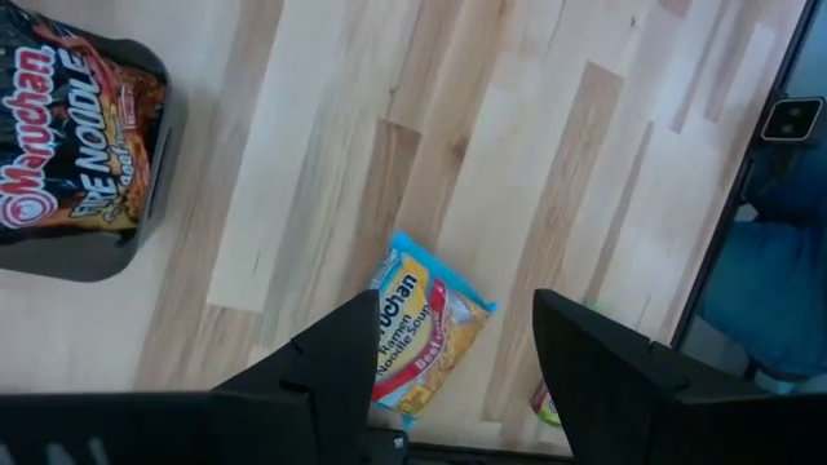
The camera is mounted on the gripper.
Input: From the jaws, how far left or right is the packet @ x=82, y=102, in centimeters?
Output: Left: 19.4 centimeters
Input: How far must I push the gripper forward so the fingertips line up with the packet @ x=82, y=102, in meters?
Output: 0.141 meters
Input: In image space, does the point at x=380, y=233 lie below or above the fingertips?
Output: Above
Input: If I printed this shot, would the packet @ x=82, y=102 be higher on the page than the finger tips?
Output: Yes
